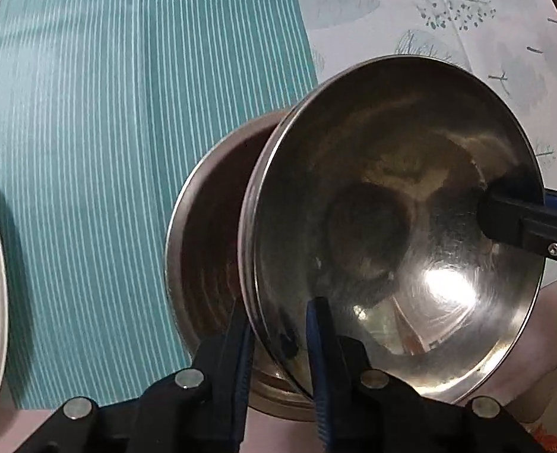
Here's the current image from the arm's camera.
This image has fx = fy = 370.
How much distance separates the camera from point (414,41)? (Unit: m) Tell me briefly. Answer: The distance from the camera to point (414,41) is 0.240 meters.
So how far away from us is point (201,204) in this picture? (Unit: m) Use a full sentence. Answer: From the look of it, point (201,204) is 0.150 meters from the camera.
Of the two, point (515,389) and point (116,241), which is closest to the camera? Use a full sentence. Answer: Checking point (515,389) against point (116,241), the one with less depth is point (116,241).
Tell me how far into the scene point (396,3) sits, measured from the camera. (Unit: m) Tell me briefly. Answer: Looking through the camera, point (396,3) is about 0.241 meters away.
